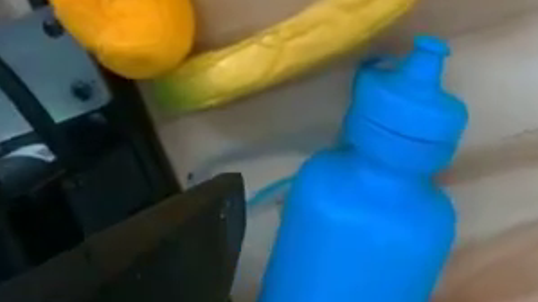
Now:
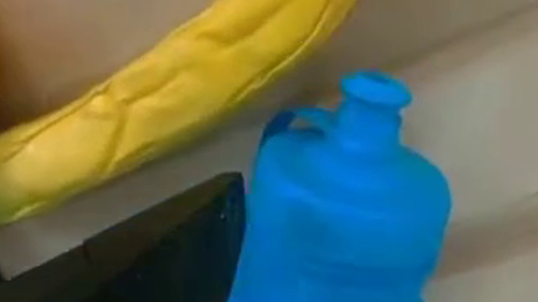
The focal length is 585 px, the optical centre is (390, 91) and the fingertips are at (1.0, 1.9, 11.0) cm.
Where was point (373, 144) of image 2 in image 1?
[425, 77]
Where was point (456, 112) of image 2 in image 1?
[477, 72]
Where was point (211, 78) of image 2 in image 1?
[338, 30]
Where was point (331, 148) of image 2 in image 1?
[401, 78]
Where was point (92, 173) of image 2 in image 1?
[257, 80]
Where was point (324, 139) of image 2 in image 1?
[398, 72]
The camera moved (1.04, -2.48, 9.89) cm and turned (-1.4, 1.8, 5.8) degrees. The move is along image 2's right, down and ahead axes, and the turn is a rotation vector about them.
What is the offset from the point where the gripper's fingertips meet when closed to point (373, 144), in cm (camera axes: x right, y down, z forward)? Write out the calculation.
Match in image 1: (425, 77)
Lens distortion: small
Without the rotation = (425, 77) rotated by (1.4, -1.8, -5.8) degrees = (404, 60)
Disparity in y = 60 − 144 = -84 px
Pixels from centre = 60 − 91 = -31 px
Depth = (focal length × move down − pixels from centre × move ahead) / disparity = (585 × (-2.48) − (-31) × 9.89) / (-84) = (-1450.8 − (-306.59)) / (-84) = -1144.21 / (-84) = 13.6 cm
Right of the camera = (x − centre x) × depth / focal length = (373 − 390) × 13.6 / 585 = -0.4 cm
Down from the camera = (y − centre y) × depth / focal length = (144 − 91) × 13.6 / 585 = 1.2 cm
Offset = (right, down, depth) − fingertips = (-0.4, 1.2, 13.6) − (1.0, 1.9, 11.0) = (-1.4, -0.7, 2.6) cm
Between the fingers? no
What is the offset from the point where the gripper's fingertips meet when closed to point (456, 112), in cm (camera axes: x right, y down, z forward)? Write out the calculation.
Match in image 1: (477, 72)
Lens distortion: small
Without the rotation = (477, 72) rotated by (1.4, -1.8, -5.8) degrees = (455, 50)
Disparity in y = 50 − 112 = -62 px
Pixels from centre = 50 − 91 = -41 px
Depth = (focal length × move down − pixels from centre × move ahead) / disparity = (585 × (-2.48) − (-41) × 9.89) / (-62) = (-1450.8 − (-405.49)) / (-62) = -1045.31 / (-62) = 16.9 cm
Right of the camera = (x − centre x) × depth / focal length = (456 − 390) × 16.9 / 585 = 1.9 cm
Down from the camera = (y − centre y) × depth / focal length = (112 − 91) × 16.9 / 585 = 0.6 cm
Offset = (right, down, depth) − fingertips = (1.9, 0.6, 16.9) − (1.0, 1.9, 11.0) = (0.9, -1.3, 5.9) cm
Between the fingers? no
